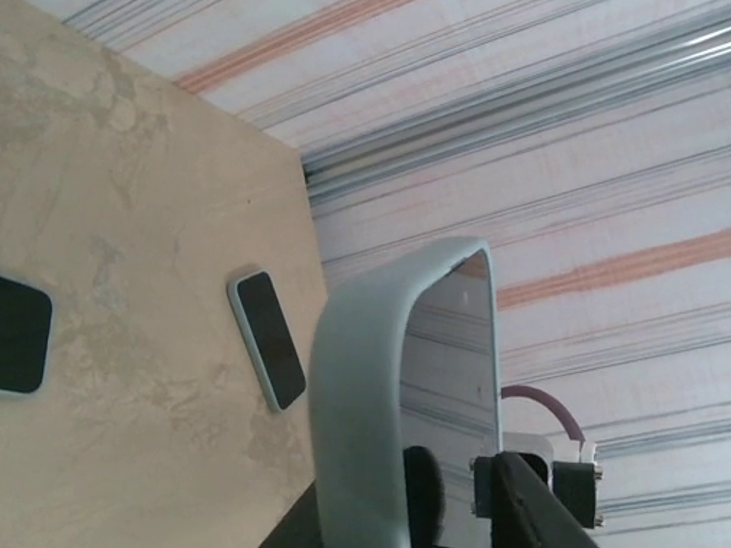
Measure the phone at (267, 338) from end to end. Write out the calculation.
True size ≈ 14.7 cm
Endpoints: (246, 277), (291, 403)
Size in pixels = √((291 − 246)² + (403 − 277)²) = 134 px
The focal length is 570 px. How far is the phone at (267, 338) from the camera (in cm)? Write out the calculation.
Depth = focal length × true size / size in pixels = 570 × 14.7 / 134 = 62.5 cm
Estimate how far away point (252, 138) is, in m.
0.698
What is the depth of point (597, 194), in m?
0.756
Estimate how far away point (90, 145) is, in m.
0.452
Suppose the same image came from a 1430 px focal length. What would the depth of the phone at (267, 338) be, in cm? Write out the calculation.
Depth = focal length × true size / size in pixels = 1430 × 14.7 / 134 = 156.9 cm
